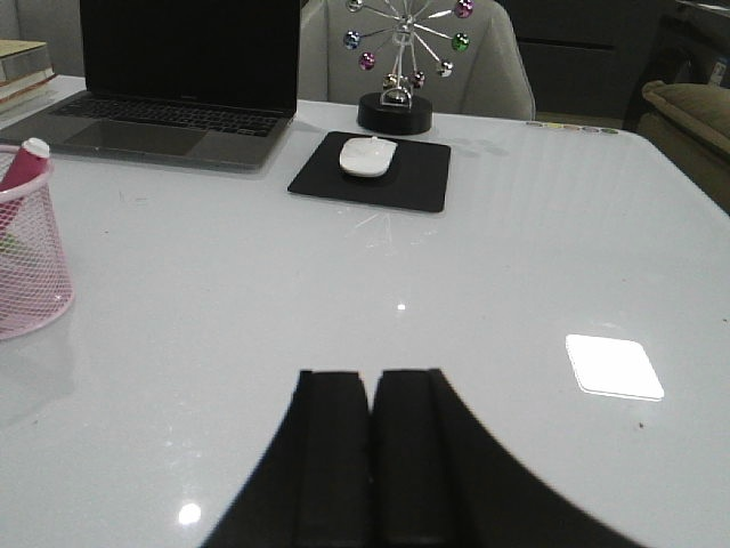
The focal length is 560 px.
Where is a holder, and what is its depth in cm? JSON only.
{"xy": [25, 257], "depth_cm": 35.0}
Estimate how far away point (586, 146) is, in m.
0.78
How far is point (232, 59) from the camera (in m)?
0.77
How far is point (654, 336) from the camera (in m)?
0.41
